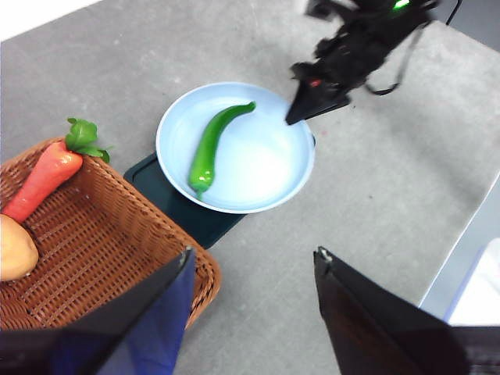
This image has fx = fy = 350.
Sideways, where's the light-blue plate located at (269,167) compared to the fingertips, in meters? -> right: 0.021
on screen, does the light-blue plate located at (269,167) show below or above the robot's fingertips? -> above
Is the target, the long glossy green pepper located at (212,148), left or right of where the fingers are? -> left
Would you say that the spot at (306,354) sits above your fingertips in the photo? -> no
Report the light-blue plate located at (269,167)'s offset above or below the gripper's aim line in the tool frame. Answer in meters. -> down: 0.083
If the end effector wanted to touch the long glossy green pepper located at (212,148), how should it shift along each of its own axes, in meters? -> left: 0.061; down: 0.048; forward: 0.365
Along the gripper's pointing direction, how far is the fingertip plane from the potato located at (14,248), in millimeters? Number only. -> 208
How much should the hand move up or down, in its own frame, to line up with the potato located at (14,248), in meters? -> down: 0.116
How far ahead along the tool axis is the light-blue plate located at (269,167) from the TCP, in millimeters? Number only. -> 386
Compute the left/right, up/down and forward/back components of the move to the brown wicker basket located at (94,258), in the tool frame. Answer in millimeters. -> left: 189; down: 153; forward: 248
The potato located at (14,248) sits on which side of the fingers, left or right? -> left
